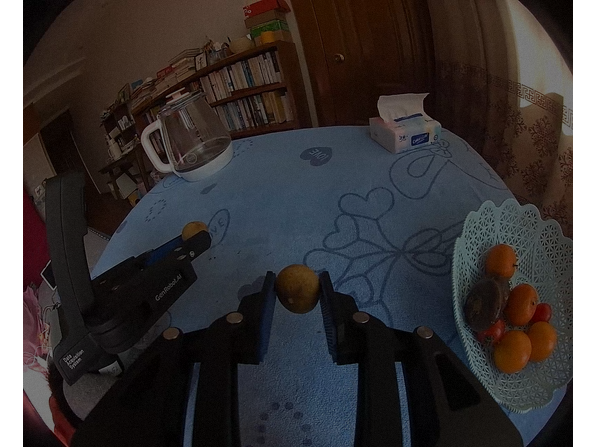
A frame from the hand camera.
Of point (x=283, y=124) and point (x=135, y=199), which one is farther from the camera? point (x=135, y=199)
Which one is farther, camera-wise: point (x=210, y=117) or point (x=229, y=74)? point (x=229, y=74)
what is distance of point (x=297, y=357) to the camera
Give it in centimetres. 15.4 cm
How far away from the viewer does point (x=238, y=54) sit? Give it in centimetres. 89.8 cm
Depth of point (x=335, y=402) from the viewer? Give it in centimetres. 11.9 cm
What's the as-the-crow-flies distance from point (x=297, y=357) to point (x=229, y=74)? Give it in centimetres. 147.7 cm
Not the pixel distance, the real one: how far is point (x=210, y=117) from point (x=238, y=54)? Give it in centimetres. 92.4 cm
